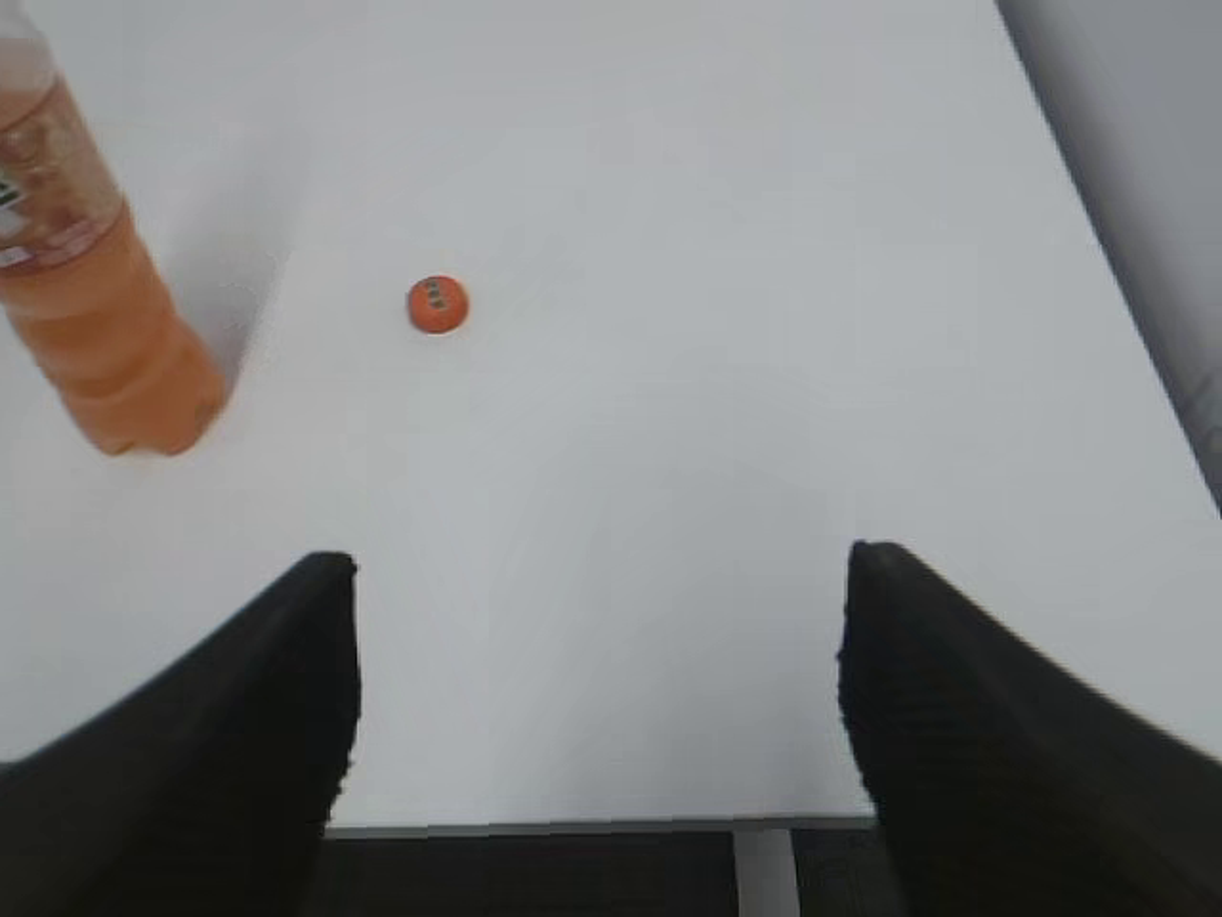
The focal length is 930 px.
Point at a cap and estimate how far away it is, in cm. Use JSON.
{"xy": [440, 302], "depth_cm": 46.3}
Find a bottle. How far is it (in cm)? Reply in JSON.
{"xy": [94, 308], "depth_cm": 36.2}
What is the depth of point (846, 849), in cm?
37.3
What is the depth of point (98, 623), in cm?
38.0
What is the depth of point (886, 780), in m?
0.106
